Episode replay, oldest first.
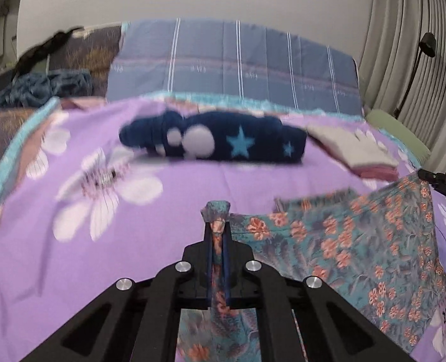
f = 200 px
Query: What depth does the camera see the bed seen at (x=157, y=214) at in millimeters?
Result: 249 mm.
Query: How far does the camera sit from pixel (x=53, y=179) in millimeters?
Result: 272 mm.
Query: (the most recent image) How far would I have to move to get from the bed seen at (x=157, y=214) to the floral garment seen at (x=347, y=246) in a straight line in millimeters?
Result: 234 mm.
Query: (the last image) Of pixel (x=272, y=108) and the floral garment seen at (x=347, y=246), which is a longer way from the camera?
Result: Pixel (x=272, y=108).
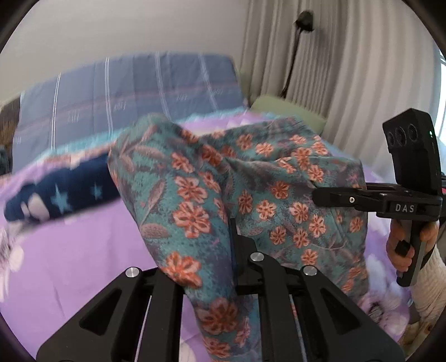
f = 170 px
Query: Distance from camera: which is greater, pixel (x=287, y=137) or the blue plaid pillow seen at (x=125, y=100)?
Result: The blue plaid pillow seen at (x=125, y=100).
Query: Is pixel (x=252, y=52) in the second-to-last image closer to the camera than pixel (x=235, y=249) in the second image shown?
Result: Nope.
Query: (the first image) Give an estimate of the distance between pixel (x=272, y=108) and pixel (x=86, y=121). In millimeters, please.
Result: 725 mm.
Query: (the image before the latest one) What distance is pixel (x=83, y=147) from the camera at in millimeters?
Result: 358 mm.
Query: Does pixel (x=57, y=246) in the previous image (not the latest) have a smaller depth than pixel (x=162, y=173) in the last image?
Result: Nope.
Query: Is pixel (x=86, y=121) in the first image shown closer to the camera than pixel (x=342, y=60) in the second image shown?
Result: Yep.
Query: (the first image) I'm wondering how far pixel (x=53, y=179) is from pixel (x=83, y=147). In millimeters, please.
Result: 115 mm.
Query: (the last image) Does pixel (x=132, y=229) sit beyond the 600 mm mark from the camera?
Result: Nope.
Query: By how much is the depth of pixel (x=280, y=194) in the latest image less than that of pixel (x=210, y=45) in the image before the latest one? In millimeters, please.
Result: 615 mm.
